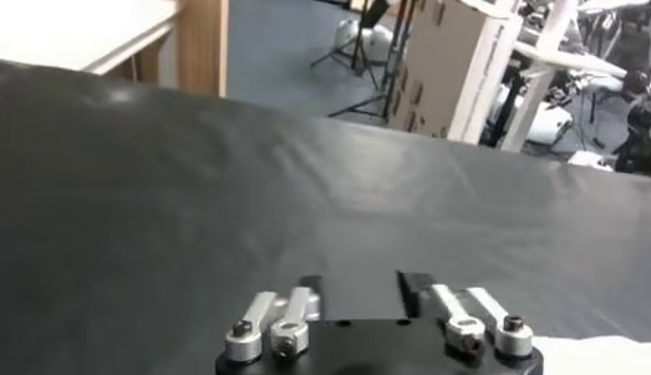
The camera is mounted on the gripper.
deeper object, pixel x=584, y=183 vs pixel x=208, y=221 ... pixel x=584, y=183
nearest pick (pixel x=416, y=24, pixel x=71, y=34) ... pixel x=71, y=34
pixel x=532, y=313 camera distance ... 30.1 cm
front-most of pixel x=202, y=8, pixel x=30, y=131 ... pixel x=30, y=131
